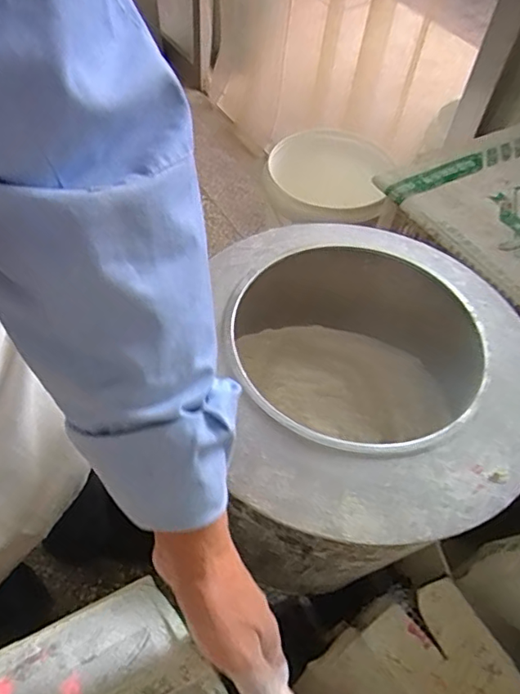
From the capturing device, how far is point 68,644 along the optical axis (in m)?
0.43

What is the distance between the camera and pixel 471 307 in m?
0.53

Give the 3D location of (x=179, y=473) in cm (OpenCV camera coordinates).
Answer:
(-4.5, 7.0, 29.2)

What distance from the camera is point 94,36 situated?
0.725 feet

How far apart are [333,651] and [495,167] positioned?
0.77 meters

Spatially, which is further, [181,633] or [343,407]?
[343,407]

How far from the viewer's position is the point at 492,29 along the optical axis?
0.95 m

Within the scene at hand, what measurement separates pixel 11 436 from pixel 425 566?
1.799 feet

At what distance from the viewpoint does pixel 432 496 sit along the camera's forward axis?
0.43 metres

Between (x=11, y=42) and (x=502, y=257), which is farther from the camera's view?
(x=502, y=257)

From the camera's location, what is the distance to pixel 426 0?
222.2 centimetres

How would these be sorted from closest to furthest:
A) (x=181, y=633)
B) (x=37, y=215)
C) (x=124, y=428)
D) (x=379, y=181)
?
(x=37, y=215)
(x=124, y=428)
(x=181, y=633)
(x=379, y=181)

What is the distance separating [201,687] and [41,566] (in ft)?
2.62

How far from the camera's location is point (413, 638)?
654mm

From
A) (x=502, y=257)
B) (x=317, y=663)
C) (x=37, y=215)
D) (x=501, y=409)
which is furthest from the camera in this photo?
(x=502, y=257)

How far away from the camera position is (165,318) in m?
0.27

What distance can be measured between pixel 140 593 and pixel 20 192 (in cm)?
36.7

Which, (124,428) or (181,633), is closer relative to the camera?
(124,428)

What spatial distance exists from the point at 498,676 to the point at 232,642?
1.587 feet

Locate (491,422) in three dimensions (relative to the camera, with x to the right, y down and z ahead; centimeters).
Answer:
(19.1, 6.3, 46.8)

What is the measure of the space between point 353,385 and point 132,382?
0.48 meters

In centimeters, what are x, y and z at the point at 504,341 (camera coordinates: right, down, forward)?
(22.4, -0.5, 52.3)

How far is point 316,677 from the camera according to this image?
0.66 metres
